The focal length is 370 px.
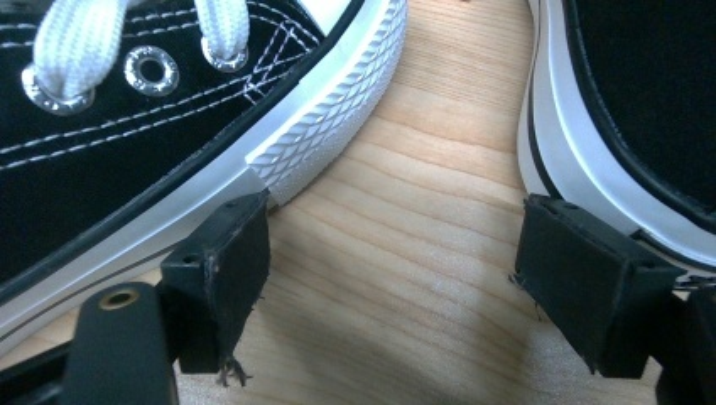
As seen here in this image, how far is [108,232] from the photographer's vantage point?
0.077m

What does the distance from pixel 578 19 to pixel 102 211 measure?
0.405ft

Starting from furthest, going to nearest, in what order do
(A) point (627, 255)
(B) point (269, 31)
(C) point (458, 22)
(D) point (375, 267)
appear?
1. (C) point (458, 22)
2. (D) point (375, 267)
3. (B) point (269, 31)
4. (A) point (627, 255)

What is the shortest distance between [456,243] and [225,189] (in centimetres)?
6.6

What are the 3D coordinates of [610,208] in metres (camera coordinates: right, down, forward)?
(0.057, 0.001, 0.082)

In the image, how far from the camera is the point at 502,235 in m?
0.109

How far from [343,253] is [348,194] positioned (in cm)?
2.0

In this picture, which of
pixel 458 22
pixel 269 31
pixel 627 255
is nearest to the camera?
pixel 627 255

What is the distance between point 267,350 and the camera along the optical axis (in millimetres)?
95

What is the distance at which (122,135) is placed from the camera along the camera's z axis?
7.2 centimetres

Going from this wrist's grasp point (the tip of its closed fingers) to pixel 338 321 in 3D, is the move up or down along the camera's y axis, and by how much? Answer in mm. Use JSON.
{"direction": "down", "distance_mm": 25}

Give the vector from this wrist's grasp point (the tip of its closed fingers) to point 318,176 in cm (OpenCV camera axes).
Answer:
(-2.1, -1.5, 0.7)

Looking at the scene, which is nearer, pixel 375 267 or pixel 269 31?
pixel 269 31

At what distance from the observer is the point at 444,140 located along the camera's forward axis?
126 mm

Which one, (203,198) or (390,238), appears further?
(390,238)

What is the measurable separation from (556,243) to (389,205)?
5.1 cm

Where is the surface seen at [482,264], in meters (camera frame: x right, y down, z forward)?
(0.036, 0.018, 0.105)

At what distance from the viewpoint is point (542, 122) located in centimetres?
9.8

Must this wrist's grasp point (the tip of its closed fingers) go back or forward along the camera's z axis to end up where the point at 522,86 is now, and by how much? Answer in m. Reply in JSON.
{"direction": "forward", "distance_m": 0.026}

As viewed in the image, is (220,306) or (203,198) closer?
(220,306)

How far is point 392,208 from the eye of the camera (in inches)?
4.48

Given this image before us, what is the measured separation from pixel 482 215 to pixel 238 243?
2.90 inches

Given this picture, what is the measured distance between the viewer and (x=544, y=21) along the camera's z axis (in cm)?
11.8

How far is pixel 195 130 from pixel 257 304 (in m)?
0.049

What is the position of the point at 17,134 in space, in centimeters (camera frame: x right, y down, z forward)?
(-6.0, -1.2, 6.5)

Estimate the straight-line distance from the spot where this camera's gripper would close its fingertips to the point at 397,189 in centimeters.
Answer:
1.2

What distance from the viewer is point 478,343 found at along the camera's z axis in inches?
3.73
